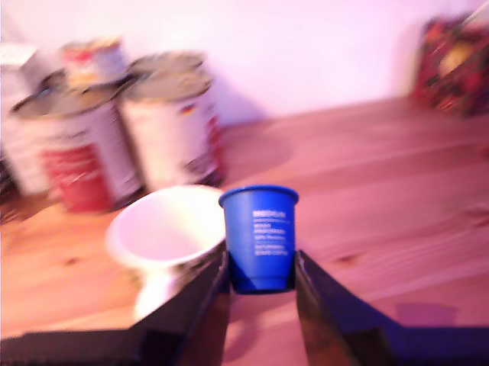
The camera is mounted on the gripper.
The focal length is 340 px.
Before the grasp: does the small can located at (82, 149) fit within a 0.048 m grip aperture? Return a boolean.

False

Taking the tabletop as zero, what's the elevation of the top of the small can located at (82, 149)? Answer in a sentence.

Its top is 0.121 m up.

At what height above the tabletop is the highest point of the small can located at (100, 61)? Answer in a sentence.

It reaches 0.158 m.

